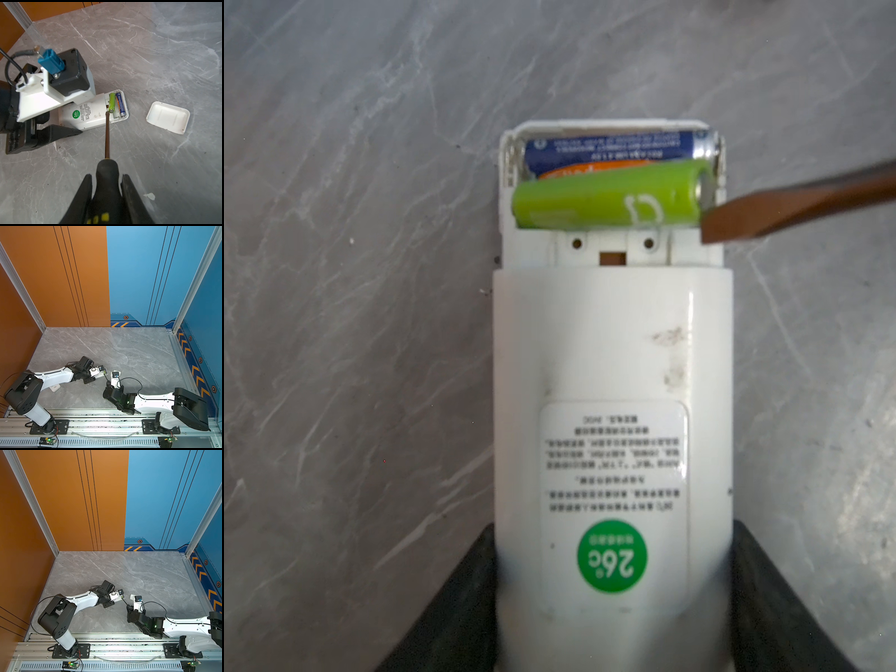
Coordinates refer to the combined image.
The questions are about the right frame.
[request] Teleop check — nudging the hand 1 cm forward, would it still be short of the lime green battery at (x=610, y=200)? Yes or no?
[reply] Yes.
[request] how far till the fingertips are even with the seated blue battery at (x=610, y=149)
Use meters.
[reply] 0.032 m.
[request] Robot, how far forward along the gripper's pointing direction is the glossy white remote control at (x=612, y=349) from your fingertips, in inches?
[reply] 0.3 in.
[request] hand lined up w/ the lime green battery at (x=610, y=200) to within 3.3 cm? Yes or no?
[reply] No.
